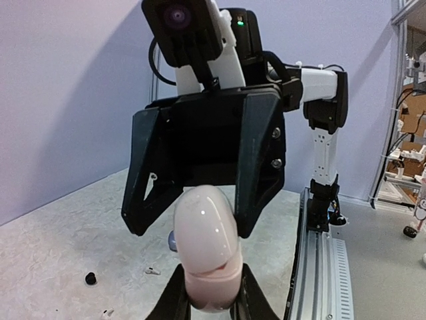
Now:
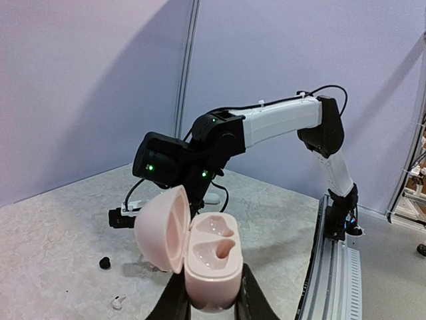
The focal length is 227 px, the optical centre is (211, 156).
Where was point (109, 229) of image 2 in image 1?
[92, 244]
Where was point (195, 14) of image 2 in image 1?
hidden
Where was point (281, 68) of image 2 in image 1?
hidden
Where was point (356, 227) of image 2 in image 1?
[339, 217]
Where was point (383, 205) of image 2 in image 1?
[365, 191]
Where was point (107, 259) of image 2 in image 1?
[92, 274]
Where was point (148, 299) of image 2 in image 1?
[135, 310]
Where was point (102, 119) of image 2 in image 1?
[76, 134]
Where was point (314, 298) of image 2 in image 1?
[302, 292]
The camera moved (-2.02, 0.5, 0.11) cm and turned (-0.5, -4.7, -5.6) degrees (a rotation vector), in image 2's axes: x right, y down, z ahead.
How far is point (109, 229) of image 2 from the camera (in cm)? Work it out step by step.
Same point in image 1: (92, 244)
Lens distortion: too large to triangulate
Depth by eye ≈ 47.6 cm
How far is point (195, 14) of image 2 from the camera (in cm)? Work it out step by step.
Same point in image 1: hidden, so can't triangulate
Depth by eye ≈ 92.9 cm
